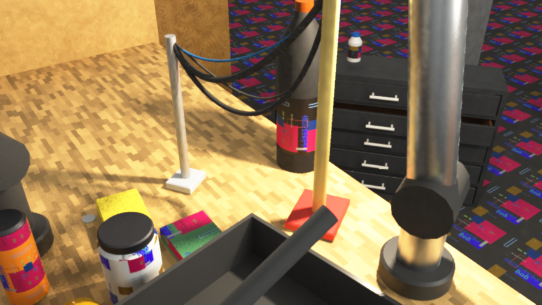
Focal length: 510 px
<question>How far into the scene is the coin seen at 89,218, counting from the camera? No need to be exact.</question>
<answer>It's 84 centimetres away.</answer>
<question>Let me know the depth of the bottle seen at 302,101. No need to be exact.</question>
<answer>Approximately 87 centimetres.</answer>
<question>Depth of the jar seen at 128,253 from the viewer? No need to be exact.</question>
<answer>It's roughly 63 centimetres from the lens.</answer>
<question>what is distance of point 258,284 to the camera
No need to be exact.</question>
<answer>It's about 47 centimetres away.</answer>
